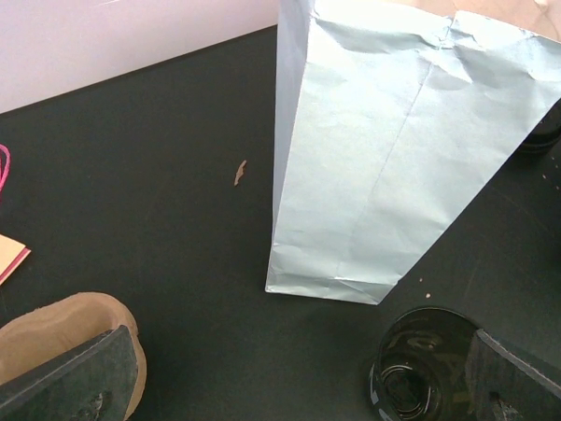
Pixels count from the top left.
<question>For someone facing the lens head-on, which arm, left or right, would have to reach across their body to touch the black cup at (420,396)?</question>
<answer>right</answer>
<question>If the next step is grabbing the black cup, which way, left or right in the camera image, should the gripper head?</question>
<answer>right</answer>
